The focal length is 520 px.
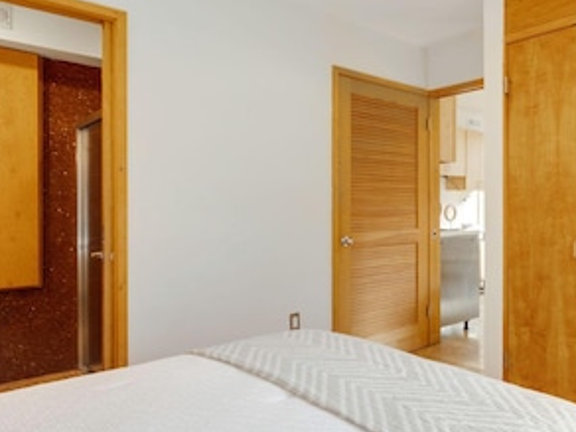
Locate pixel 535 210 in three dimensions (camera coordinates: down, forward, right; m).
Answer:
(-0.03, 2.60, 1.34)

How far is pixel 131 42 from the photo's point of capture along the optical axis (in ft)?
9.42

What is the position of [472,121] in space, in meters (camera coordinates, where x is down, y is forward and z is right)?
(-1.07, 5.60, 2.11)

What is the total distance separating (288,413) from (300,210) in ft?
7.16

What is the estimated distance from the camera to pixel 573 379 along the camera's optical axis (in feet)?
7.93

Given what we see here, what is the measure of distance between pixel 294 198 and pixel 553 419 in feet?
8.05

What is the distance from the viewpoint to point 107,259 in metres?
2.92

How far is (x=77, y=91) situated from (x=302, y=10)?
1711 millimetres

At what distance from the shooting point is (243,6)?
3.23 m

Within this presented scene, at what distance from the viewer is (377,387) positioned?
4.53 feet

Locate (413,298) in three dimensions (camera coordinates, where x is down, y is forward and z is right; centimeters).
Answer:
(67, 413, 104)

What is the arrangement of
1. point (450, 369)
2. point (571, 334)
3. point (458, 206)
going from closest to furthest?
point (450, 369)
point (571, 334)
point (458, 206)

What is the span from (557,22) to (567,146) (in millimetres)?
646

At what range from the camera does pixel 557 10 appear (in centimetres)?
245

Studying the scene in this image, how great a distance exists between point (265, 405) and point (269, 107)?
2.24 metres

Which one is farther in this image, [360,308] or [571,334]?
[360,308]

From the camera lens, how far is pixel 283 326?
3.38 metres

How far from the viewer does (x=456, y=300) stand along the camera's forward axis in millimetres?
4541

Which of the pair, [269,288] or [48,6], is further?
[269,288]

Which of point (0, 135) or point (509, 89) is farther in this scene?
point (0, 135)

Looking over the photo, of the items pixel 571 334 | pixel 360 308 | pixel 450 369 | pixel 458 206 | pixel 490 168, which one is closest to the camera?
pixel 450 369

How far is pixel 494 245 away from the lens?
2.82 meters

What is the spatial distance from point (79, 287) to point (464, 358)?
110 inches
